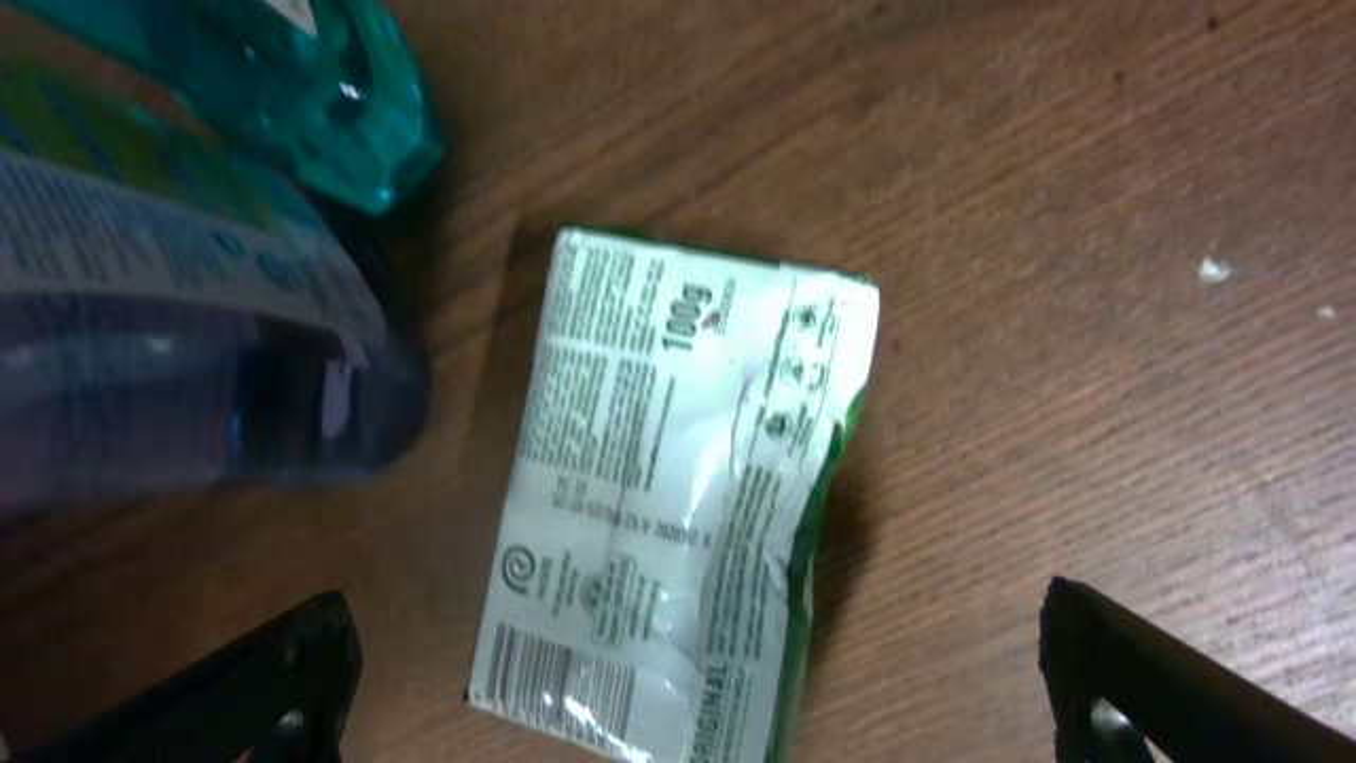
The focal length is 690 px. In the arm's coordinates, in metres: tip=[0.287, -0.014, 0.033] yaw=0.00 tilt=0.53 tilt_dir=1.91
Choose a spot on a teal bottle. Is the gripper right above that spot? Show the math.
Teal bottle: pixel (293, 73)
Where the gripper would land: (687, 607)
Error right in the image ≈ -0.063 m
Error up in the image ≈ 0.086 m
Image right, in the arm's axes = (cos(yaw), sin(yaw)) = (cos(0.00), sin(0.00)) = (1.000, 0.000)
Image up, in the arm's axes = (-sin(yaw), cos(yaw)) = (0.000, 1.000)
Move = error right * image right + error up * image up = -0.063 * (1.000, 0.000) + 0.086 * (0.000, 1.000) = (-0.063, 0.086) m
Goal = tip + move = (0.287, -0.014) + (-0.063, 0.086) = (0.224, 0.072) m
Length of the move = sqrt((-0.063)^2 + 0.086^2) = 0.107 m
Lined up (within 0.02 m)? 0.107 >= 0.02, so no
